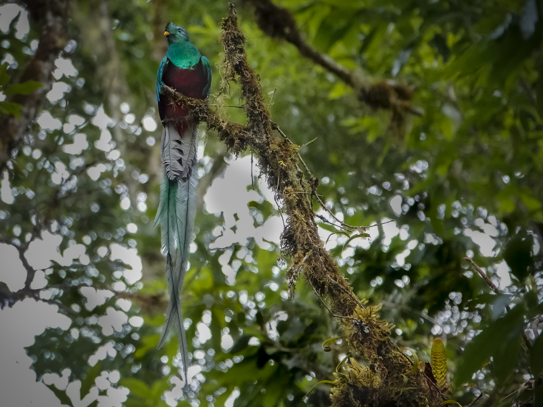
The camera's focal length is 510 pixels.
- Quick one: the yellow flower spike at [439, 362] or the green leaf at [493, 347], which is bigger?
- The green leaf wins.
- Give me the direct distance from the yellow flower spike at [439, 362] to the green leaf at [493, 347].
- Roughly 187 millimeters in a straight line.
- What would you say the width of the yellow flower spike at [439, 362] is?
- 35 millimeters, roughly.
